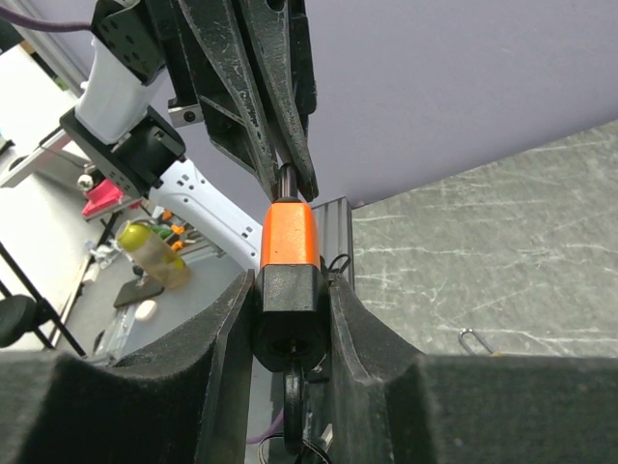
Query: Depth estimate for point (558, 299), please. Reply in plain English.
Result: Seen from the camera, point (558, 299) lies at a depth of 51.9 centimetres.
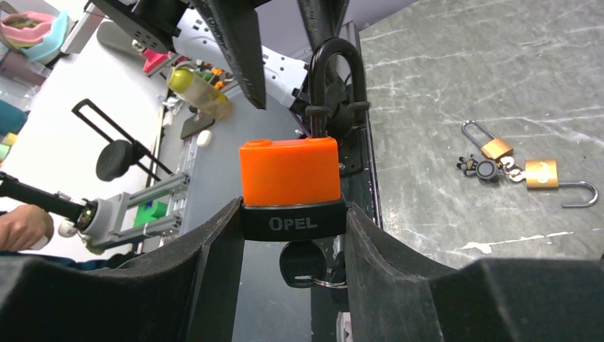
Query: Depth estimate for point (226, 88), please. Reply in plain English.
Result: Seen from the camera, point (226, 88) lies at a depth of 92.2 centimetres.
